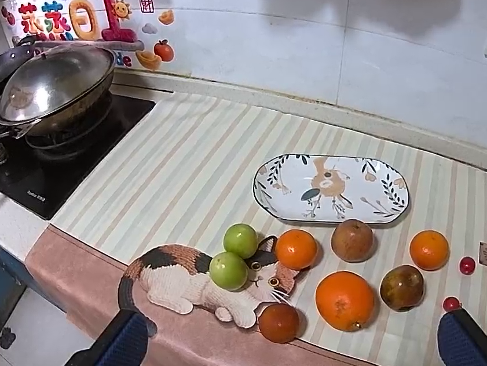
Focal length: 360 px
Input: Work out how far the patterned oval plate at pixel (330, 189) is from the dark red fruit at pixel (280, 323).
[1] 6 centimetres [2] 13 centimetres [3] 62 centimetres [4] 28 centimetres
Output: [4] 28 centimetres
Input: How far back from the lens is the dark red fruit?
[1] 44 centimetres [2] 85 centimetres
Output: [1] 44 centimetres
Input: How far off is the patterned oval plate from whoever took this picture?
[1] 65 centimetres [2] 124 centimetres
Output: [1] 65 centimetres
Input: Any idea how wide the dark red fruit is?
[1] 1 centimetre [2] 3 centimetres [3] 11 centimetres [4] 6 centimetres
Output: [4] 6 centimetres
